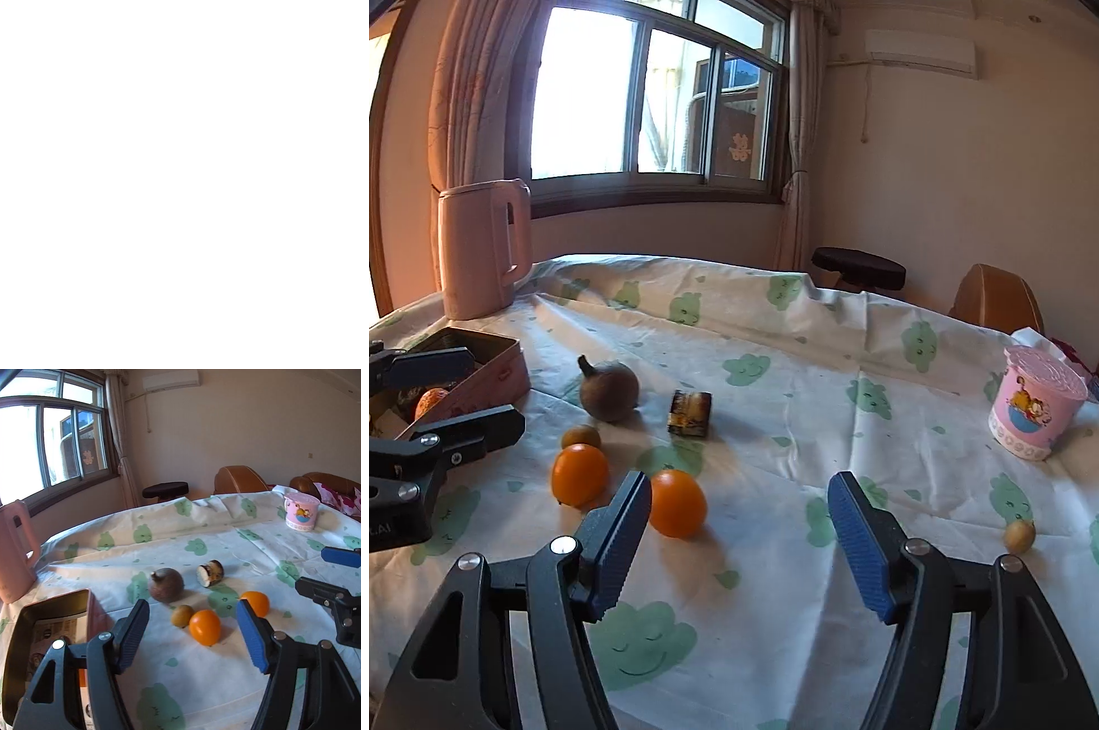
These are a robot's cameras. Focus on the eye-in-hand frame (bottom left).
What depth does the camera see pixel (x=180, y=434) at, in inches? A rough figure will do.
80 inches from the camera.
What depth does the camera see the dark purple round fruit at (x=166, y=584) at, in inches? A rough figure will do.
8 inches from the camera.
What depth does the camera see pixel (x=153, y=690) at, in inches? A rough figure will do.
5 inches from the camera.
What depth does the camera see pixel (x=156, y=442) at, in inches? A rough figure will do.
83 inches from the camera.
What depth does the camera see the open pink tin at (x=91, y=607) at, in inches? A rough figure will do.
7 inches from the camera.
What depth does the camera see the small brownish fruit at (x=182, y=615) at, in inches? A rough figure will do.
7 inches from the camera.
